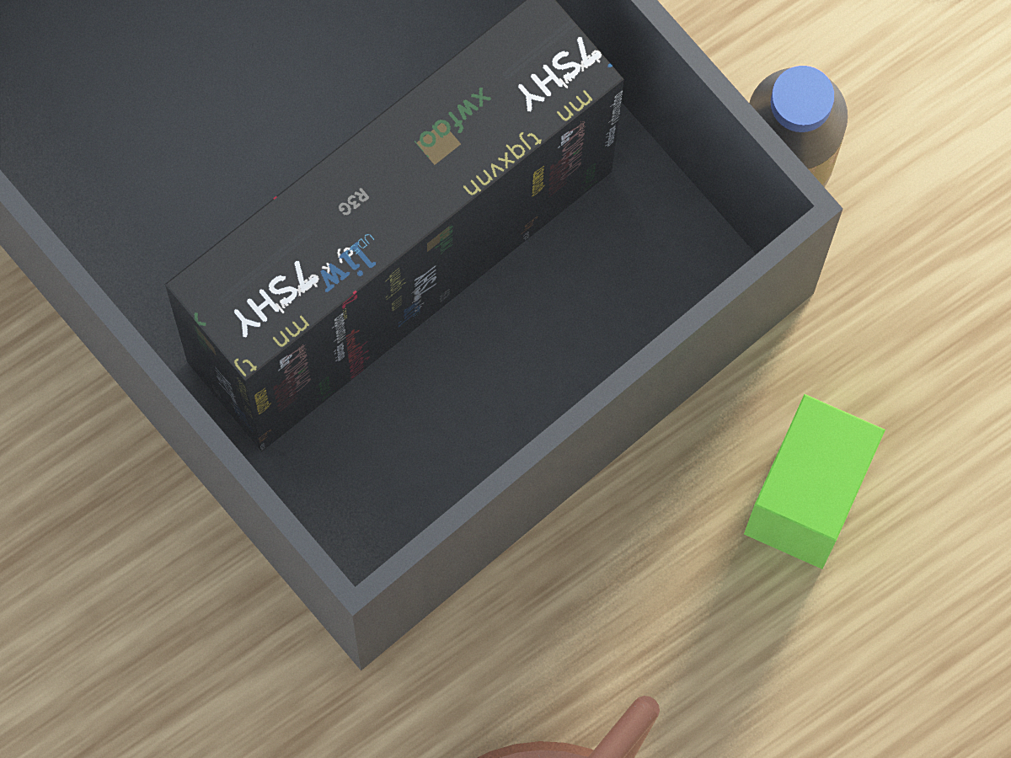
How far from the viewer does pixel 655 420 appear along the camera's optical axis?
6.983 feet

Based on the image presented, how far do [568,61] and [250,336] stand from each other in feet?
0.656

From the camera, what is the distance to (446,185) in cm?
199.1

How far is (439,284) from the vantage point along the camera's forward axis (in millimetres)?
2097

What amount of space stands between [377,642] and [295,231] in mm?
220

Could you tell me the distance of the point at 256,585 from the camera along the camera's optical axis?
83.53 inches

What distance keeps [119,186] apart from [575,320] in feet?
0.797

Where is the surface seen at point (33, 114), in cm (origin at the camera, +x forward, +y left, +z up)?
(217.0, 24.2, 13.5)

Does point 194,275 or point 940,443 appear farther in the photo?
point 940,443

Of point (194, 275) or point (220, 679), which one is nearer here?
point (194, 275)

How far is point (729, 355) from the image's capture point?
6.969 ft

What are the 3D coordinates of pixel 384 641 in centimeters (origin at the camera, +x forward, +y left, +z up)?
(208.7, 6.0, -12.9)

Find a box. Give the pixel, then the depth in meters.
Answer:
(398, 219), 1.987 meters

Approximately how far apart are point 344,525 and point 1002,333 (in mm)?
348

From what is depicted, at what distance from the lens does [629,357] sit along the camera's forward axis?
214.6 centimetres

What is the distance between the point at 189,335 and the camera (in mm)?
2042

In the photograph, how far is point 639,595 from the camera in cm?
212.3
